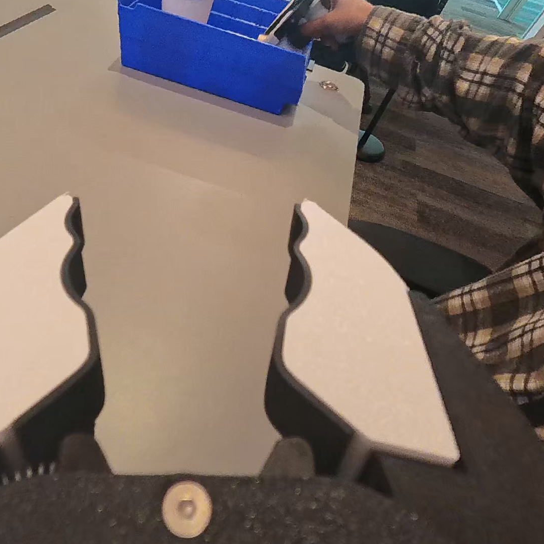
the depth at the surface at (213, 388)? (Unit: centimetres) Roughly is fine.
It's 33 centimetres away.
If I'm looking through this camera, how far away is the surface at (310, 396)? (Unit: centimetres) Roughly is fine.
The depth is 7 centimetres.
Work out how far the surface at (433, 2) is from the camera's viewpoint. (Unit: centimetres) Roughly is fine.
Somewhere near 179 centimetres.
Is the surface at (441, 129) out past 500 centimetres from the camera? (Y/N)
N
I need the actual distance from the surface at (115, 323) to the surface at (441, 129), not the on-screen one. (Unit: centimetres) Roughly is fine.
Just about 258 centimetres.
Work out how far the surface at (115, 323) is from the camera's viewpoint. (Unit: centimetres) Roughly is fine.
The camera is 33 centimetres from the surface at (115, 323).
